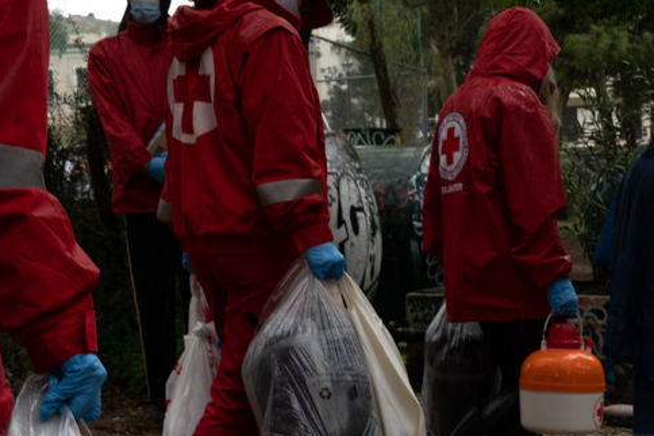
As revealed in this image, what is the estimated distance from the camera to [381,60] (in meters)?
12.4

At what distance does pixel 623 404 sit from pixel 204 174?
4.38 metres

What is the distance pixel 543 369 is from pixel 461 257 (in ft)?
1.99

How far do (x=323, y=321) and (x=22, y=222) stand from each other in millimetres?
1584

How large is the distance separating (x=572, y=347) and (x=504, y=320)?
358mm

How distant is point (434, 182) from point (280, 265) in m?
1.29

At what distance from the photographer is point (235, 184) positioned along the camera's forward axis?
347 cm

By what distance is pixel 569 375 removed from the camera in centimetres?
373

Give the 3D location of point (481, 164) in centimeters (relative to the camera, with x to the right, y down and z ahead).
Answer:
(58, -20, 413)

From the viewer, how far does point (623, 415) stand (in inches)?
259

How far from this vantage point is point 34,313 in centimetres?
180

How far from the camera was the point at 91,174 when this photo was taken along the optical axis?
699 centimetres

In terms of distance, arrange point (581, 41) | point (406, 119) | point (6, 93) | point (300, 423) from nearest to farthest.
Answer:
point (6, 93), point (300, 423), point (406, 119), point (581, 41)

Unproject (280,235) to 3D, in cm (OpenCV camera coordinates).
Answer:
(-14, 6, 345)

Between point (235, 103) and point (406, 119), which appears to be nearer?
point (235, 103)

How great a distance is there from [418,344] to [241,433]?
3.61 metres

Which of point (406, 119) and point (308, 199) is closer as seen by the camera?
point (308, 199)

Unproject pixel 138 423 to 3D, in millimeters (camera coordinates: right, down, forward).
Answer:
(-1024, 1120, 6038)

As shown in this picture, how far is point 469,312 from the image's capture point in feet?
13.7

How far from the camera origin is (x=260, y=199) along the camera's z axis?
336 cm

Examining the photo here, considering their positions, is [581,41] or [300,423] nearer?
[300,423]

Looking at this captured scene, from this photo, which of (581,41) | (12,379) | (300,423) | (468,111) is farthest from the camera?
(581,41)

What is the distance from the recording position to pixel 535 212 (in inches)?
156
